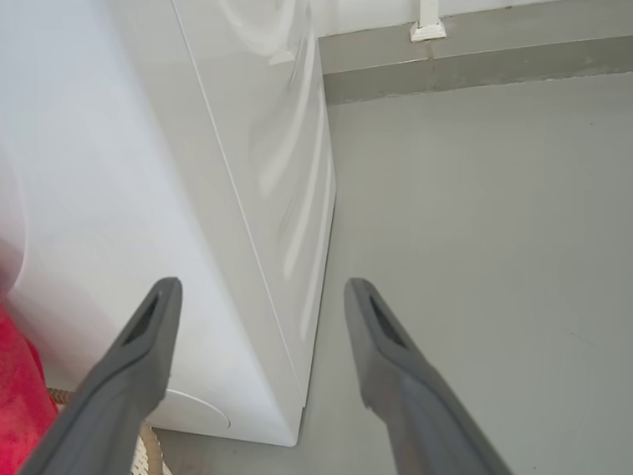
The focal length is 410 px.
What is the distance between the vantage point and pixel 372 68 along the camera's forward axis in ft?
3.018

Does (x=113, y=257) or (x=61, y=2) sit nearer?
(x=61, y=2)

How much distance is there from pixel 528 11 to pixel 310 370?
982 millimetres

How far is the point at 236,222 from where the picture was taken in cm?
24.8

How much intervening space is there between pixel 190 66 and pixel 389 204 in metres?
0.526

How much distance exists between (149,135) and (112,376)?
4.65 inches

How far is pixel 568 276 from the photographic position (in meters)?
0.539

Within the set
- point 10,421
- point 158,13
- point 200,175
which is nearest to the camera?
point 158,13

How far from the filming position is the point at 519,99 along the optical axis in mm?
852

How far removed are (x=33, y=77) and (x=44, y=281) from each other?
15.3 cm

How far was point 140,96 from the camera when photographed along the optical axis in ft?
0.500

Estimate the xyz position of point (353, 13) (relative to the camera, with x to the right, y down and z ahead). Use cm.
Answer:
(9.2, -55.8, 102.9)

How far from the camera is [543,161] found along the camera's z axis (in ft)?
2.309

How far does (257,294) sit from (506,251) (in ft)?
1.341

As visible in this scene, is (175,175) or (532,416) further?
(532,416)

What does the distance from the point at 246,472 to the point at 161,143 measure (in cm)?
37.0

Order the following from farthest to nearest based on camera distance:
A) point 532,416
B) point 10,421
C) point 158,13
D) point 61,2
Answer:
1. point 532,416
2. point 10,421
3. point 158,13
4. point 61,2

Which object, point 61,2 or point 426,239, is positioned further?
point 426,239

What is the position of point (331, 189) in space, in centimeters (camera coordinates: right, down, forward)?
(2.2, -7.3, 64.5)

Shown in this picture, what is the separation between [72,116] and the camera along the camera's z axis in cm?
15.8

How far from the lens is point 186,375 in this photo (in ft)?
1.031

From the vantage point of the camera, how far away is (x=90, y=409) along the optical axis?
64 millimetres

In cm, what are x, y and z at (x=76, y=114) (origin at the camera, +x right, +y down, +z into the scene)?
(-10.0, -5.2, 15.7)
